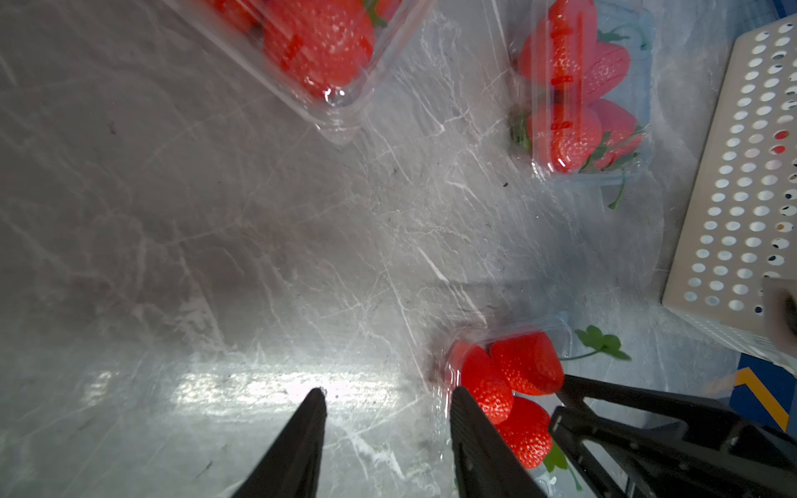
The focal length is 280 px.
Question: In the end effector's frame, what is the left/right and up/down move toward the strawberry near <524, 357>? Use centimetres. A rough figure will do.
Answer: right 8 centimetres, down 5 centimetres

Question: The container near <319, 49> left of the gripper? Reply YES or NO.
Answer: YES

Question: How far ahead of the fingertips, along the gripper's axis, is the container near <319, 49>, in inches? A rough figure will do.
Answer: ~2 inches

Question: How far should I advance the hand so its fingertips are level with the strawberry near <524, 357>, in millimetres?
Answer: ~64 millimetres

